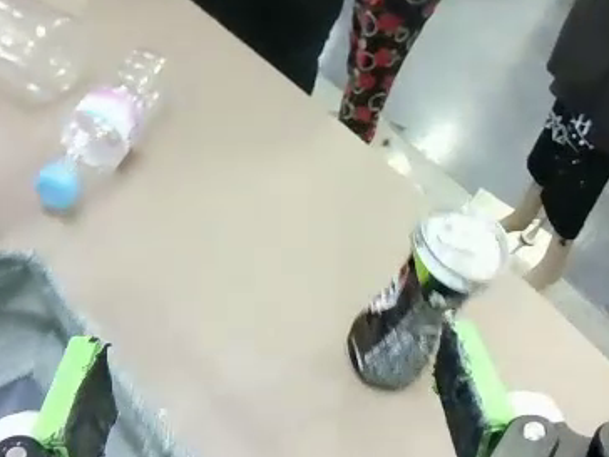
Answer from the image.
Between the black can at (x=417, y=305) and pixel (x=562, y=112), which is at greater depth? pixel (x=562, y=112)
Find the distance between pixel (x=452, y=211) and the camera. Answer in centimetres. 33.6 centimetres
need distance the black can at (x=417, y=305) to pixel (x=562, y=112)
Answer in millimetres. 1208 millimetres
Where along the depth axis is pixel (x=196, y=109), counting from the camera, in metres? 0.536 metres
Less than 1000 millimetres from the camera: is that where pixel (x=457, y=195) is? no
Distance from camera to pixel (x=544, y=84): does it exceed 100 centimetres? yes
